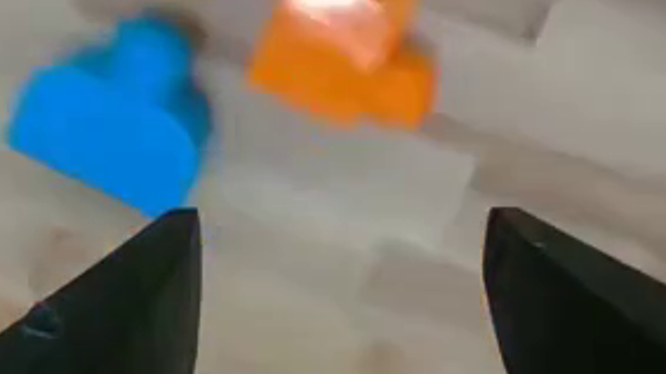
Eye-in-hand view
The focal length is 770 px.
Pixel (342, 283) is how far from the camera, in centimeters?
30.6

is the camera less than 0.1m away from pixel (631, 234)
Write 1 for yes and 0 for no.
0

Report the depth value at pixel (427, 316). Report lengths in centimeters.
31.0

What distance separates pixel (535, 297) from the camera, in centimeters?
9.3

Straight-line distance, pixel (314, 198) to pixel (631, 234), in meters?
0.117

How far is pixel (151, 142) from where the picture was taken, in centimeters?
25.3

